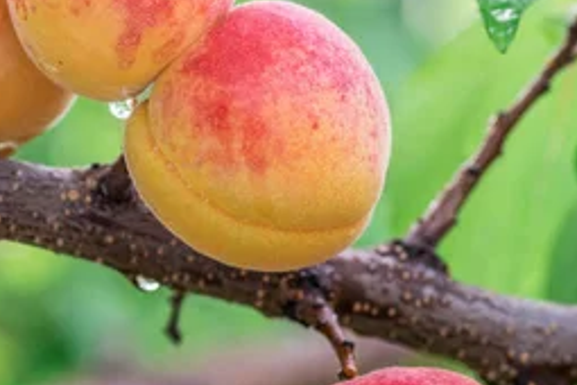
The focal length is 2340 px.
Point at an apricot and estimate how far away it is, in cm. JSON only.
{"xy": [263, 141], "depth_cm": 40.1}
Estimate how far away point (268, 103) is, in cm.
40.1
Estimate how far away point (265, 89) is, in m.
0.402
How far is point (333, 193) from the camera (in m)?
0.402
